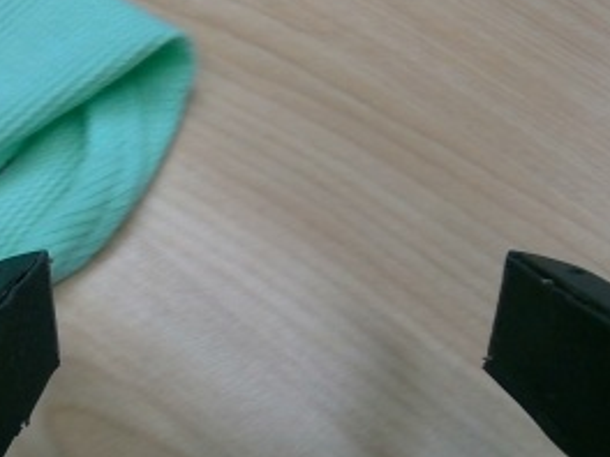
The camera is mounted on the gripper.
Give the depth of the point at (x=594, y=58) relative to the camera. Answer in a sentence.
Along the camera's viewing axis, the point at (x=594, y=58) is 18.2 centimetres out.

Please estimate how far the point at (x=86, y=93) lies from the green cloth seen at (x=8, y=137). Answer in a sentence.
In the real scene, the point at (x=86, y=93) and the green cloth seen at (x=8, y=137) are separated by 2.2 centimetres, point to point.

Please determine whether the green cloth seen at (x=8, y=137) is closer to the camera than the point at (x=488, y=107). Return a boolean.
True

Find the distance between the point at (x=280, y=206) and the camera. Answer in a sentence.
The point at (x=280, y=206) appears at a camera distance of 13.6 centimetres.

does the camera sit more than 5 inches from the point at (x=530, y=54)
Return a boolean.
True

